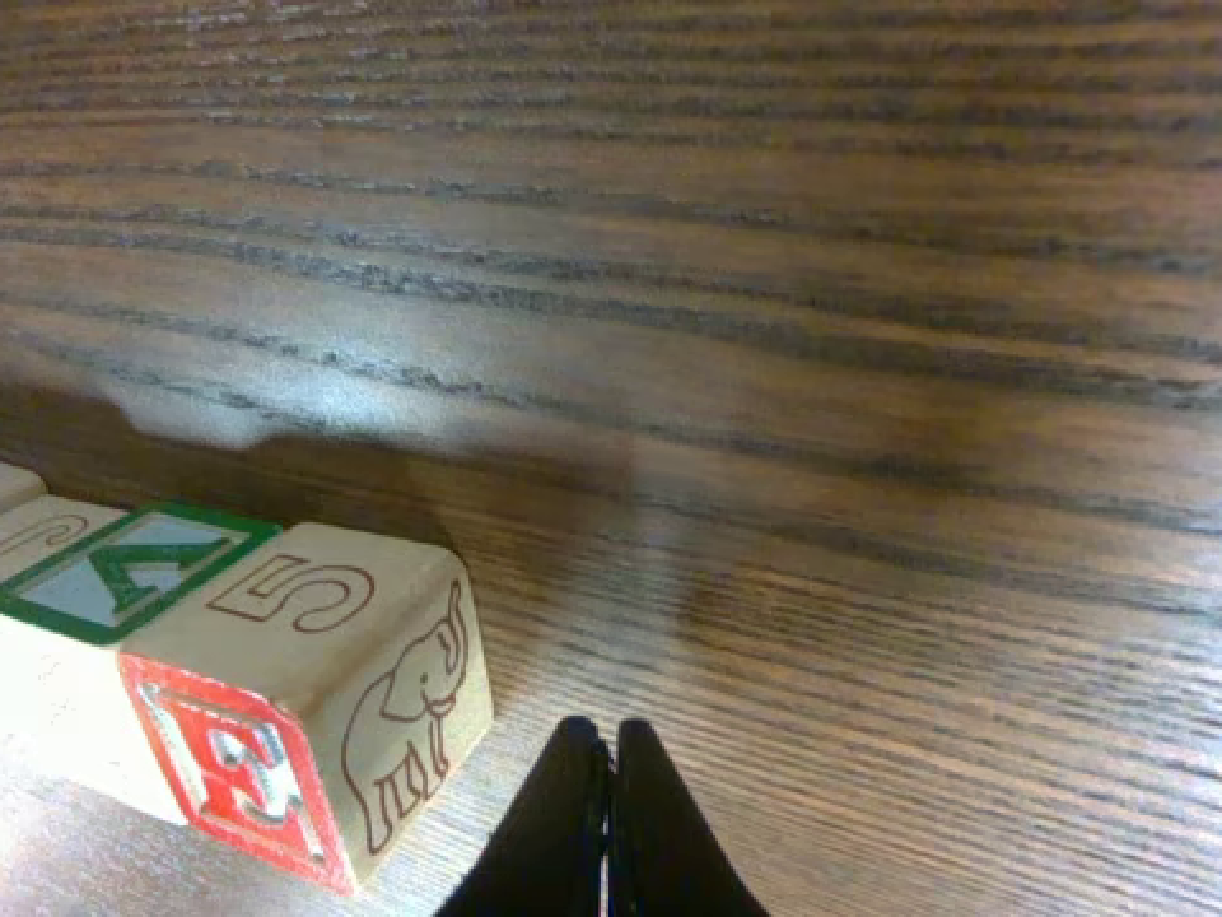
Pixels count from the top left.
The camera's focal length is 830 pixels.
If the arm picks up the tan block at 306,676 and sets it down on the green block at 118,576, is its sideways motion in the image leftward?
Yes
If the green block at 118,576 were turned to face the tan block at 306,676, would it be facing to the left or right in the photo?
Right
